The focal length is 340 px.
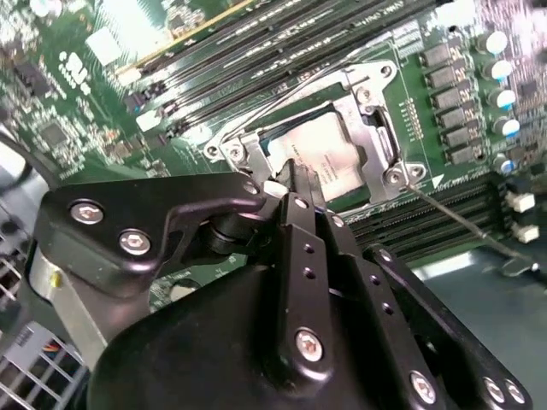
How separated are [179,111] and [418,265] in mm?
163

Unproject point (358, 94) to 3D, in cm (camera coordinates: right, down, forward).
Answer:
(4.0, -5.1, 15.7)

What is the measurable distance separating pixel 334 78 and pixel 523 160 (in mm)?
108

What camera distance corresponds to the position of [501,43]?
143mm

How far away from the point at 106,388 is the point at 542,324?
18.4cm

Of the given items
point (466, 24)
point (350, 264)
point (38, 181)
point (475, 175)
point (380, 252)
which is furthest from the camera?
point (38, 181)

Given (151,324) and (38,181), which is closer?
(151,324)

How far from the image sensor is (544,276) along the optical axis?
17.0cm

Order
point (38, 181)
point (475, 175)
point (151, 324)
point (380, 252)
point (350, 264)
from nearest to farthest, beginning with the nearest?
1. point (151, 324)
2. point (350, 264)
3. point (380, 252)
4. point (475, 175)
5. point (38, 181)

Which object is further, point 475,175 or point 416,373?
point 475,175

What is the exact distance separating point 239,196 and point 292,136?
0.071 meters

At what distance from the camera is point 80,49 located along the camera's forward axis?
16.0 cm

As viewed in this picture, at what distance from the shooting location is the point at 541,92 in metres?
0.158

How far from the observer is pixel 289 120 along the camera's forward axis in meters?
0.167

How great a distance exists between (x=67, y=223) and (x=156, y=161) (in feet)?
0.408

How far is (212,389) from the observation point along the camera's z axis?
55 mm

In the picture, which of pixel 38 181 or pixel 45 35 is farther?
pixel 38 181

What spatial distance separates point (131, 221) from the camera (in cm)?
7.4

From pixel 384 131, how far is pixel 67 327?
0.143m

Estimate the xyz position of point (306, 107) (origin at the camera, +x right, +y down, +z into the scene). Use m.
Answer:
(0.017, -0.047, 0.166)

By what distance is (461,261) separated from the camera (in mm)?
202

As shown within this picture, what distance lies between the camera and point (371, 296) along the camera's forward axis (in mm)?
85

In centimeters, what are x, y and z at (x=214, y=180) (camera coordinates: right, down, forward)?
(-1.8, -0.7, 10.5)
